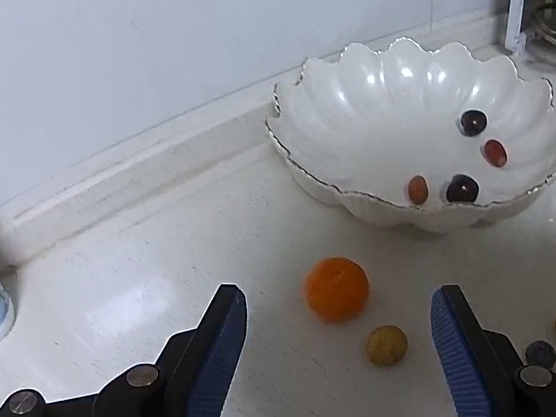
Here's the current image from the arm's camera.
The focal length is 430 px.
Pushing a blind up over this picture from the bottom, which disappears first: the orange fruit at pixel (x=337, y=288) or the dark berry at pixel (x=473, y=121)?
the orange fruit
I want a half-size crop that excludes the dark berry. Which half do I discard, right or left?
right
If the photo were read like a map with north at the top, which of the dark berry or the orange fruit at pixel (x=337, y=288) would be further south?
the orange fruit
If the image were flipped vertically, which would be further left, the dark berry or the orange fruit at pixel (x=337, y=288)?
the orange fruit
